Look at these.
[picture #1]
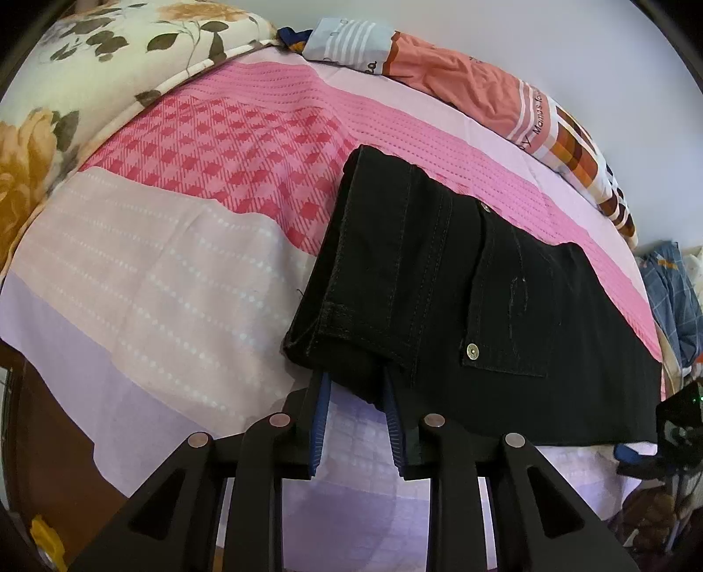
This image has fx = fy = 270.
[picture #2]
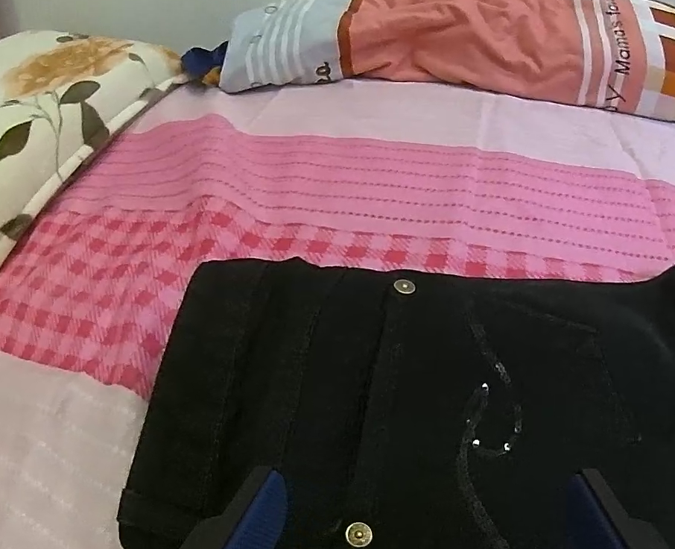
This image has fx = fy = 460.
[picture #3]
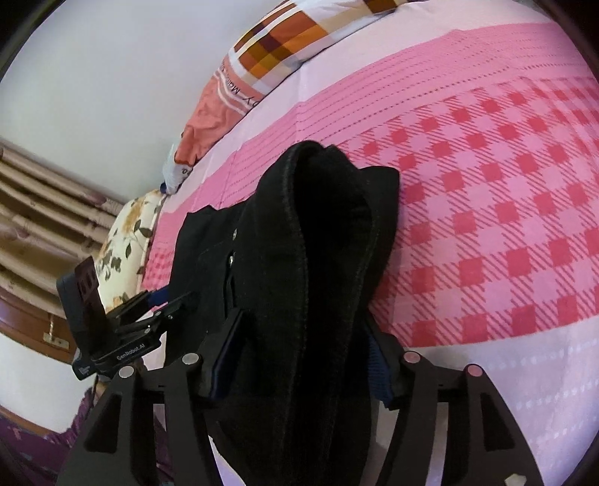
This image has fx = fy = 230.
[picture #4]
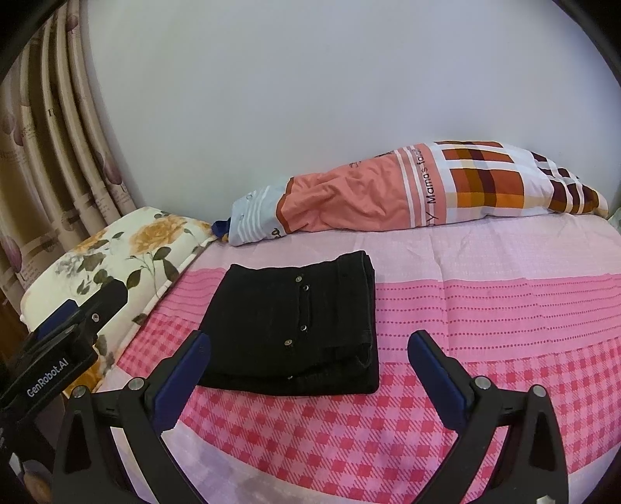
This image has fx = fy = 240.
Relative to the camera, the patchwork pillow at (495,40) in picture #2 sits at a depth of 0.454m.
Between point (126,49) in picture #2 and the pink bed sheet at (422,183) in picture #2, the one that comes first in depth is the pink bed sheet at (422,183) in picture #2.
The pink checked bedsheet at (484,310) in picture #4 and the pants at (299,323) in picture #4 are 0.250m apart.
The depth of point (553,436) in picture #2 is 0.171m.
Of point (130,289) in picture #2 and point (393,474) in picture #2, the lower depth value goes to point (393,474) in picture #2.
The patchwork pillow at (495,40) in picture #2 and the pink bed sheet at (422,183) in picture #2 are 0.246m apart.
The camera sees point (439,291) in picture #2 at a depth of 0.212m.
